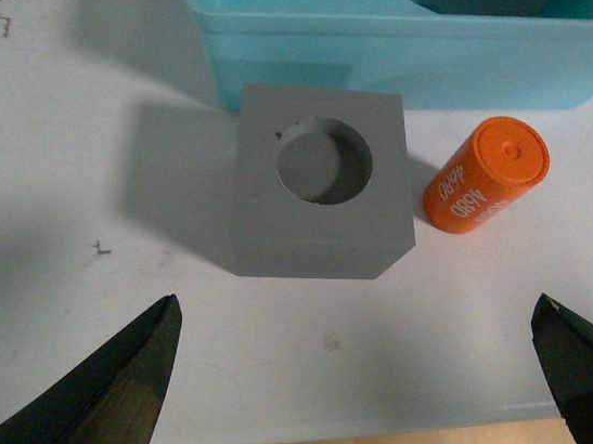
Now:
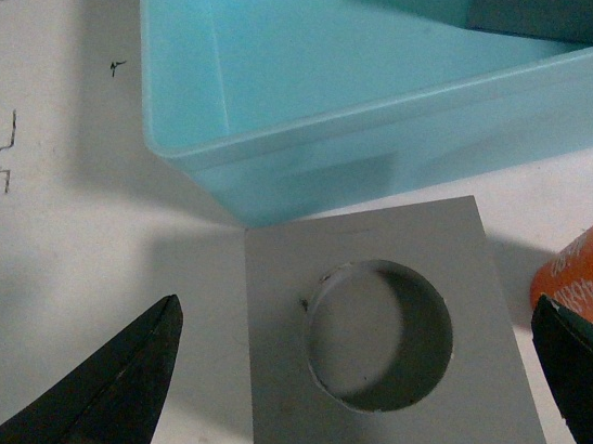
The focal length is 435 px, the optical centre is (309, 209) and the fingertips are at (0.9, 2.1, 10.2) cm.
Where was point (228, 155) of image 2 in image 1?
[240, 25]
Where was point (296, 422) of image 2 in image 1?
[262, 203]
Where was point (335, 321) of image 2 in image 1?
[296, 157]
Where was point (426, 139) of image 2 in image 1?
[376, 59]
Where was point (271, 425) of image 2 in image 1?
[245, 202]
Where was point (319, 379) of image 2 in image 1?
[281, 182]
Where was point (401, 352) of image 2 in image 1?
[334, 186]
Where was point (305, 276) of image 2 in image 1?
[282, 119]
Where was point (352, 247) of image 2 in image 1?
[317, 108]
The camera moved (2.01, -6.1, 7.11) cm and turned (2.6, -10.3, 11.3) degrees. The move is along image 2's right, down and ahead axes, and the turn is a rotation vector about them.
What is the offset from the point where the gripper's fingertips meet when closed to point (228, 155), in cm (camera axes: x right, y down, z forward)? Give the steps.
In image 1: (240, 25)
Lens distortion: small
With the camera's turn undone = (240, 25) rotated by (-2.6, 10.3, -11.3) degrees = (287, 60)
Shift in y = 60 - 155 = -95 px
Pixels from centre = 60 - 209 = -149 px
Depth = (focal length * move down - pixels from centre * move ahead) / shift = (435 * (-6.1) - (-149) * 7.11) / (-95) = (-2653.5 - (-1059.39)) / (-95) = -1594.11 / (-95) = 16.8 cm
Right of the camera = (x - centre x) * depth / focal length = (228 - 309) * 16.8 / 435 = -3.1 cm
Down from the camera = (y - centre y) * depth / focal length = (155 - 209) * 16.8 / 435 = -2.1 cm
Offset = (right, down, depth) - fingertips = (-3.1, -2.1, 16.8) - (0.9, 2.1, 10.2) = (-4.0, -4.2, 6.6) cm
Between the fingers? no
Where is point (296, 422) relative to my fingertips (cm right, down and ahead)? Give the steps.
In image 1: (262, 203)
Lens distortion: small
With the camera's turn undone = (262, 203) rotated by (-2.6, 10.3, -11.3) degrees = (342, 224)
Shift in y = 224 - 422 = -198 px
Pixels from centre = 224 - 209 = 15 px
Depth = (focal length * move down - pixels from centre * move ahead) / shift = (435 * (-6.1) - 15 * 7.11) / (-198) = (-2653.5 - 106.65) / (-198) = -2760.15 / (-198) = 13.9 cm
Right of the camera = (x - centre x) * depth / focal length = (296 - 309) * 13.9 / 435 = -0.4 cm
Down from the camera = (y - centre y) * depth / focal length = (422 - 209) * 13.9 / 435 = 6.8 cm
Offset = (right, down, depth) - fingertips = (-0.4, 6.8, 13.9) - (0.9, 2.1, 10.2) = (-1.3, 4.7, 3.7) cm
Between the fingers? no
